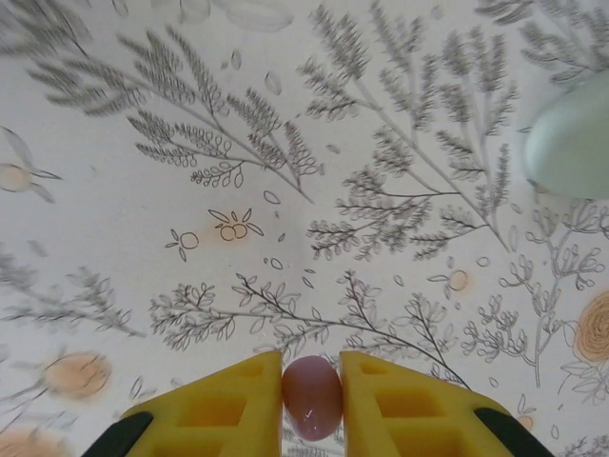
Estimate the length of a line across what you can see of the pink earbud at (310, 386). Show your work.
True size ≈ 1.8 cm
Edge pixels: (303, 357), (323, 438)
Apparent size = √((323 − 303)² + (438 − 357)²) = 83 px
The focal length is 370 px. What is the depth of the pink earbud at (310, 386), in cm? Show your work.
Distance from the camera = focal length × true size / apparent size = 370 × 1.8 / 83 = 8.0 cm
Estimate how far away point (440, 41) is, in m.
0.132
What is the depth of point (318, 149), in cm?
12.8
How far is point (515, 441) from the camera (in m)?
0.054
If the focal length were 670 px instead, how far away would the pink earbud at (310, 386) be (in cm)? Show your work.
Distance from the camera = focal length × true size / apparent size = 670 × 1.8 / 83 = 14.5 cm
